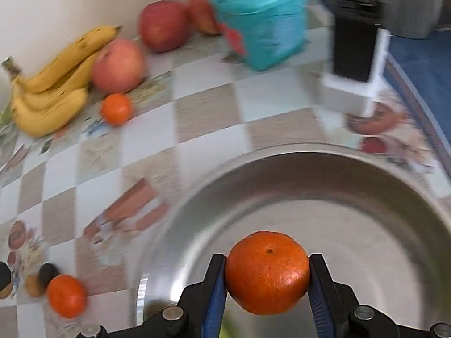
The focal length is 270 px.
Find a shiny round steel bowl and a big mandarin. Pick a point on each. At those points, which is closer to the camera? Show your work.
Shiny round steel bowl: pixel (386, 240), depth: about 18.4 cm
Big mandarin: pixel (266, 266), depth: about 9.8 cm
Compare the depths: 9.8 < 18.4
Answer: big mandarin
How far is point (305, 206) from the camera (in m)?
0.204
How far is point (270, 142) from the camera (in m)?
0.233
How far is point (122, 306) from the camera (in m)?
0.195
